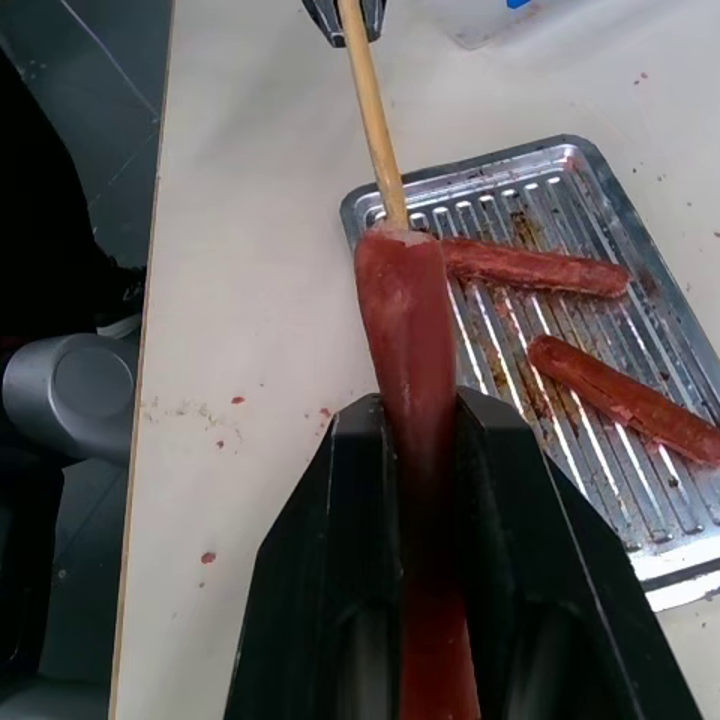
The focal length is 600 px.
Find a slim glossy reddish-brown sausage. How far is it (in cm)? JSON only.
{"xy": [611, 390], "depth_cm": 24.1}
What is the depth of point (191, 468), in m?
0.261
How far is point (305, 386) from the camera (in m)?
0.273
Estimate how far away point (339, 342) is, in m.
0.280
